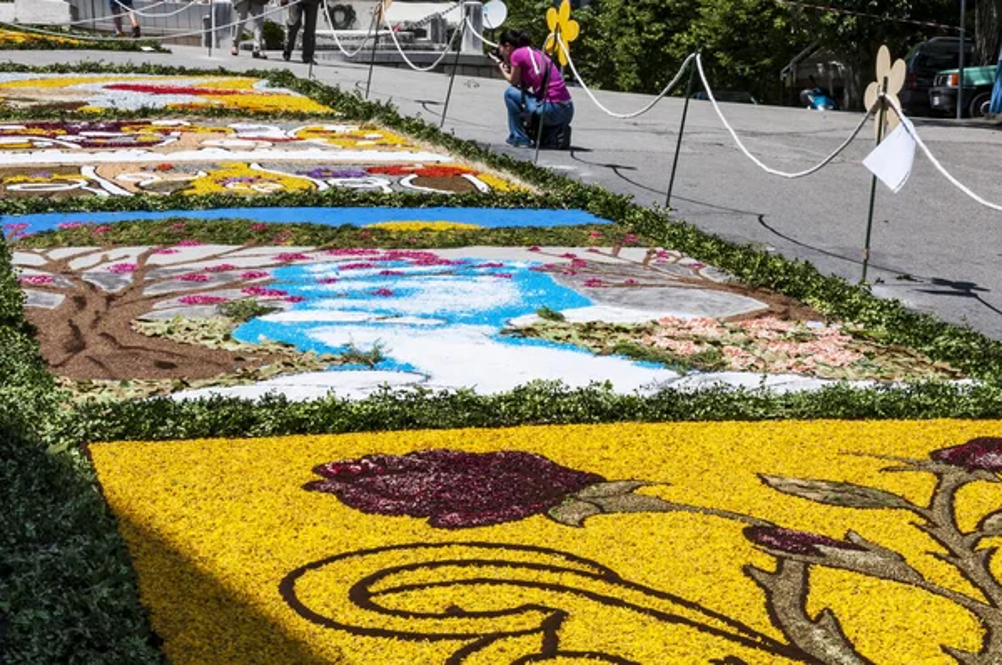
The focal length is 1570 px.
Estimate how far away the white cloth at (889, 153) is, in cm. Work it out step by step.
Opposite edges: (909, 128), (869, 172)
Real size ≈ 27.7 cm
Size in the image = sqrt((909 - 869)^2 + (172 - 128)^2) = 59 px
Depth = focal length * real size / size in the image = 1570 * 27.7 / 59 = 737.1 cm
